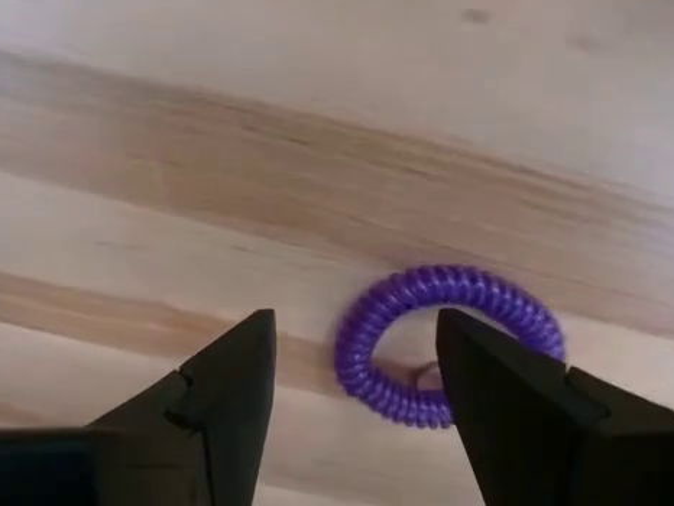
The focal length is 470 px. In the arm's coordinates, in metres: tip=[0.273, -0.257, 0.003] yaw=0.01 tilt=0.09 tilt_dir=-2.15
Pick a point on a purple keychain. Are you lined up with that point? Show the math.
Purple keychain: at (451, 286)
Going straight down, the gripper lands at: (359, 309)
Error right in the image ≈ 0.021 m
Error up in the image ≈ 0.008 m
Image right, in the arm's axes = (cos(yaw), sin(yaw)) = (cos(0.01), sin(0.01)) = (1.000, 0.010)
Image up, in the arm's axes = (-sin(yaw), cos(yaw)) = (-0.010, 1.000)
Move = error right × image right + error up × image up = 0.021 × (1.000, 0.010) + 0.008 × (-0.010, 1.000) = (0.021, 0.008) m
New position = tip + move = (0.273, -0.257) + (0.021, 0.008) = (0.294, -0.249) m
Distance to move = √(0.021² + 0.008²) = 0.022 m
Lined up (within 0.02 m)? 0.022 ≥ 0.02, so no
